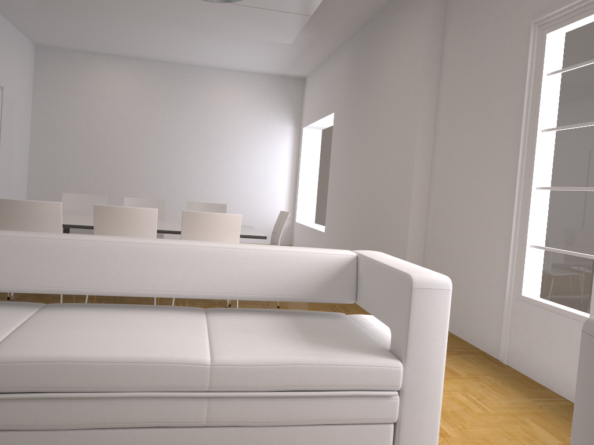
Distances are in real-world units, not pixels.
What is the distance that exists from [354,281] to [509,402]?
4.27 feet

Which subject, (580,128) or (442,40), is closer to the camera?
(580,128)

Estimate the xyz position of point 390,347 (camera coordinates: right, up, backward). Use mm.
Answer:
(392, -571, -2153)

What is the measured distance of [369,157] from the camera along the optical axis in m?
6.46

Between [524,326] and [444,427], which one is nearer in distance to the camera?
[444,427]

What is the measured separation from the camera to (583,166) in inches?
127

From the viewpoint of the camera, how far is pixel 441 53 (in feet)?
16.8

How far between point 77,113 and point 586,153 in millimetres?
9075

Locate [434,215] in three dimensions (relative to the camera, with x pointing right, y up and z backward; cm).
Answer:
(134, -4, -502)

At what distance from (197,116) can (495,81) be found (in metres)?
7.16

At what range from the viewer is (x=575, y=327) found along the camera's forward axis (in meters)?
3.13

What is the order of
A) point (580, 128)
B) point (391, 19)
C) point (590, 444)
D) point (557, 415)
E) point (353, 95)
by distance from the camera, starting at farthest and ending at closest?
point (353, 95)
point (391, 19)
point (580, 128)
point (557, 415)
point (590, 444)

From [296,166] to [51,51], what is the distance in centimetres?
516

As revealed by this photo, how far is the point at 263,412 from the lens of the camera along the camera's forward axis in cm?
191

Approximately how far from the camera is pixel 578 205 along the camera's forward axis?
128 inches

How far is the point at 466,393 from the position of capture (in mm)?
3128

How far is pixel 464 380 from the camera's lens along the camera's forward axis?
334cm

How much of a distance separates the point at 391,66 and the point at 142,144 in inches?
231

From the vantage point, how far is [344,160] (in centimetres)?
751

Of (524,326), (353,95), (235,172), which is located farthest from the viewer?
(235,172)

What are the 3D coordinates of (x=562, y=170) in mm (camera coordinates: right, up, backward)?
(1756, 272, -3404)

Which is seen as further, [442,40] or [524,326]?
[442,40]

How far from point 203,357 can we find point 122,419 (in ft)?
1.13
